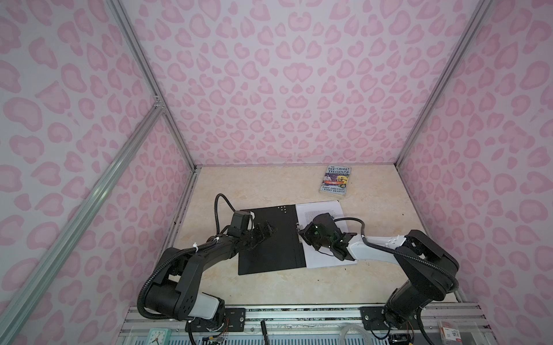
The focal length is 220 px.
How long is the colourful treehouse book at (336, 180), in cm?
20.6
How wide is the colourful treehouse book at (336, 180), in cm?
13.9
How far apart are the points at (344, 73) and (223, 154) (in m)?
0.733
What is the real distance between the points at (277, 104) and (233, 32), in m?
0.321
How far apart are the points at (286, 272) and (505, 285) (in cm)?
71.8
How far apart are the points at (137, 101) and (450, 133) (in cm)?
126.2
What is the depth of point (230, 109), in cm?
100.2
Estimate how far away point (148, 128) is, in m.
0.826
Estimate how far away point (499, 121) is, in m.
0.694
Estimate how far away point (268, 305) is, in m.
0.809
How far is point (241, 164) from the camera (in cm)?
126.7
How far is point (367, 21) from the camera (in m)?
0.768
